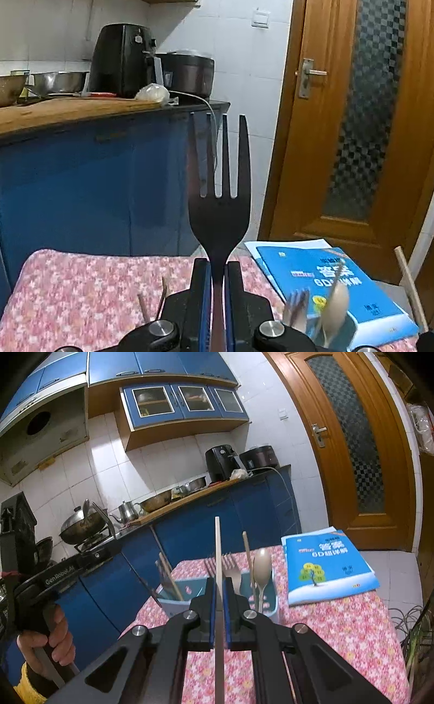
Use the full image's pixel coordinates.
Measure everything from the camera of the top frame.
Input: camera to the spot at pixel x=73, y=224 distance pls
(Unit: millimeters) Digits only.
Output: 675
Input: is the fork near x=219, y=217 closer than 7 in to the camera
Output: Yes.
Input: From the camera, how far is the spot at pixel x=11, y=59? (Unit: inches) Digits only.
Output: 33.2
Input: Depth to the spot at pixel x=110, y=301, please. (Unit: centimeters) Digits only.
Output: 38.5
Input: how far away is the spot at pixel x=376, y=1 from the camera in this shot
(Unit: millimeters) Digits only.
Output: 1129
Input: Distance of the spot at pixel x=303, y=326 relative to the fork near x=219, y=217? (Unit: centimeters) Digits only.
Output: 18.1
